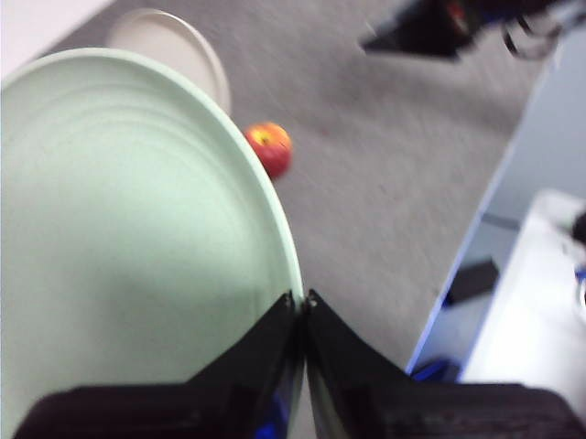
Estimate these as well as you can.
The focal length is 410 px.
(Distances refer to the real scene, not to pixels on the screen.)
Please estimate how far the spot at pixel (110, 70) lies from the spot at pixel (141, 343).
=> about 10.5 cm
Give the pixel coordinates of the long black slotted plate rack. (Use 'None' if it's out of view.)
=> None
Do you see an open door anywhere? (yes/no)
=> no
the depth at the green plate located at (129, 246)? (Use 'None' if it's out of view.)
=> about 16.3 cm
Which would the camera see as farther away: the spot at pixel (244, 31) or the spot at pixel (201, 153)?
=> the spot at pixel (244, 31)
